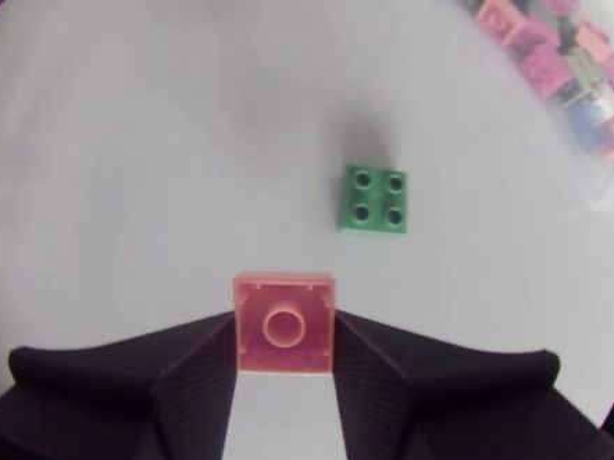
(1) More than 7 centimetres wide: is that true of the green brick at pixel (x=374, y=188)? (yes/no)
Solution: No
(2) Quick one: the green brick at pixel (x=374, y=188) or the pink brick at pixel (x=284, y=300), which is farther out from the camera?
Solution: The green brick is the farther one.
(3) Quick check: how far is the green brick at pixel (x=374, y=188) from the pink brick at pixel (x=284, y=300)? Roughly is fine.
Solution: About 8 centimetres.
